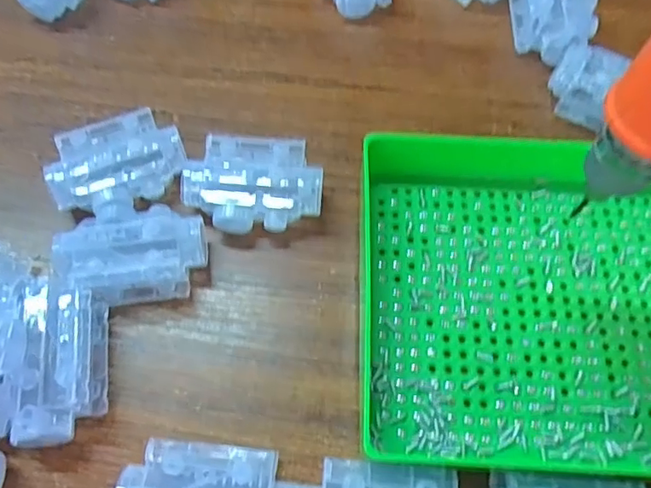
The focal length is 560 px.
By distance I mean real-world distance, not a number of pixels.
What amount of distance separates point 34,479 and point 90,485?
2.3cm

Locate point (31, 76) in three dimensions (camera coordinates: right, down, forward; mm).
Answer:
(-175, -100, 319)

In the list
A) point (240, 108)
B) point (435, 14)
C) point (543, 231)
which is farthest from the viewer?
point (435, 14)

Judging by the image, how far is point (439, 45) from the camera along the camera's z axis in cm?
34.9

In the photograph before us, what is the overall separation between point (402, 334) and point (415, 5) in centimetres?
22.2

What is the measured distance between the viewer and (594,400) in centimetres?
24.6

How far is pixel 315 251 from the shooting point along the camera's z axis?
282mm

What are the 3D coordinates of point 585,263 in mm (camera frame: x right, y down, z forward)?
(124, 9, 275)

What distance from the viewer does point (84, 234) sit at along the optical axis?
0.253m

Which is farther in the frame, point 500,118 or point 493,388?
point 500,118

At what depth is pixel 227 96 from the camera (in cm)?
32.3

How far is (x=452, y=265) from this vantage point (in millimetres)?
272

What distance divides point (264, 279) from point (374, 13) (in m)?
0.192

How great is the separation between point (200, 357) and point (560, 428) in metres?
0.160

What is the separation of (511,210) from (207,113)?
17.4 centimetres

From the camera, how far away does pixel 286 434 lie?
24.6 centimetres

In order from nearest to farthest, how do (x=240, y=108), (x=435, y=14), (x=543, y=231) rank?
(x=543, y=231)
(x=240, y=108)
(x=435, y=14)

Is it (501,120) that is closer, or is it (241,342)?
(241,342)

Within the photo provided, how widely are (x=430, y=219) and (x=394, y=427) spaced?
10.3 centimetres

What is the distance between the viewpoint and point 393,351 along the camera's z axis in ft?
0.827

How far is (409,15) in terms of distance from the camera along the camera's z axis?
35.7cm

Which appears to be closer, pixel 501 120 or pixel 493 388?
pixel 493 388

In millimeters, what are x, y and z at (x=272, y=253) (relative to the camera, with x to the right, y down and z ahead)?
(-27, 5, 283)
